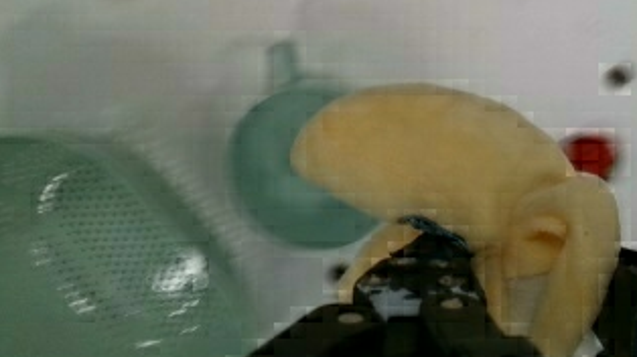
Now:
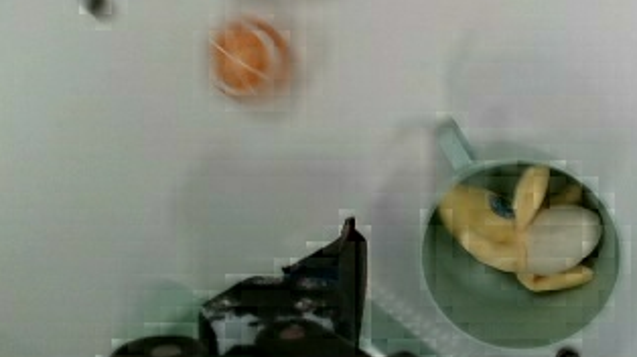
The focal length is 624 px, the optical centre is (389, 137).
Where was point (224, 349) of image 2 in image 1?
on the gripper
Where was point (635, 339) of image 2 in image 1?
out of view
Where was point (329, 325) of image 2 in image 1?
on the gripper
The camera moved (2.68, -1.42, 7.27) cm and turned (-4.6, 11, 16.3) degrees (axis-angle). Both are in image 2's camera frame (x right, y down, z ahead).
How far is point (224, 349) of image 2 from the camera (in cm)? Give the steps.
Match in image 1: it moves with the camera, so can't triangulate
Depth: about 10.1 cm
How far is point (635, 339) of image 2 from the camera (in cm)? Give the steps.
Match in image 1: out of view, so can't triangulate
Depth: about 42.4 cm
